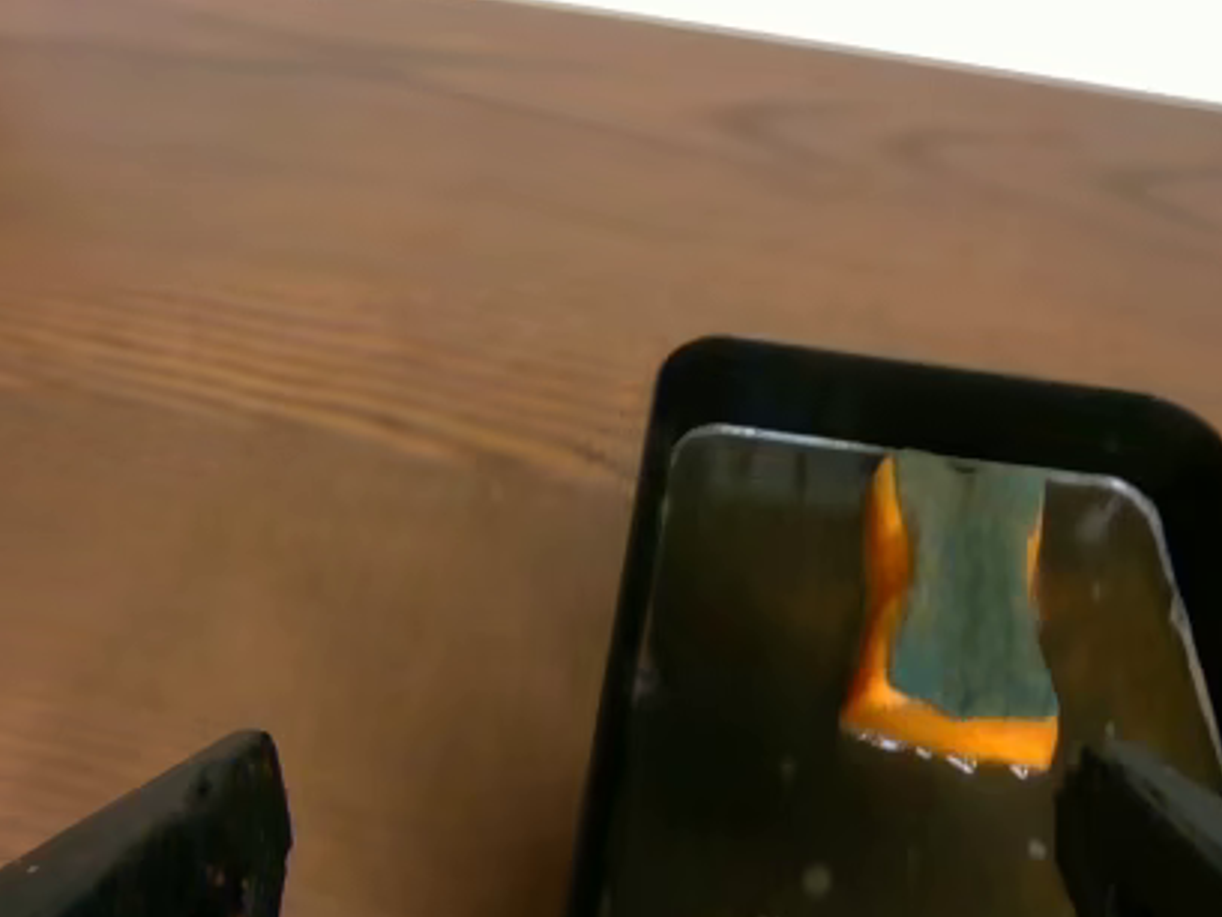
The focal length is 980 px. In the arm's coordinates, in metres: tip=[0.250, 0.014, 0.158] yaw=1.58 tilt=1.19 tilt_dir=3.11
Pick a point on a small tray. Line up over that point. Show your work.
Small tray: pixel (777, 834)
Going straight down, the gripper lands: below the picture
Gap right in the picture: about 0.044 m
Gap up in the picture: about 0.056 m
Picture right, in the arm's axes = (cos(yaw), sin(yaw)) = (cos(1.58), sin(1.58)) = (-0.009, 1.000)
Picture up, in the arm's axes = (-sin(yaw), cos(yaw)) = (-1.000, -0.009)
Move = gap right * picture right + gap up * picture up = 0.044 * (-0.009, 1.000) + 0.056 * (-1.000, -0.009) = (-0.056, 0.043) m
Goal = tip + move = (0.250, 0.014) + (-0.056, 0.043) = (0.194, 0.057) m
Distance to move = sqrt((-0.056)^2 + 0.043^2) = 0.071 m
Already lined up (within 0.02 m)? 0.071 >= 0.02, so no
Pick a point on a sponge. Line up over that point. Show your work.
Sponge: pixel (950, 693)
Going straight down, the gripper lands: below the picture
Gap right in the picture: about 0.088 m
Gap up in the picture: about 0.085 m
Picture right, in the arm's axes = (cos(yaw), sin(yaw)) = (cos(1.58), sin(1.58)) = (-0.009, 1.000)
Picture up, in the arm's axes = (-sin(yaw), cos(yaw)) = (-1.000, -0.009)
Move = gap right * picture right + gap up * picture up = 0.088 * (-0.009, 1.000) + 0.085 * (-1.000, -0.009) = (-0.086, 0.087) m
Goal = tip + move = (0.250, 0.014) + (-0.086, 0.087) = (0.164, 0.101) m
Distance to move = sqrt((-0.086)^2 + 0.087^2) = 0.122 m
Already lined up (within 0.02 m)? 0.122 >= 0.02, so no
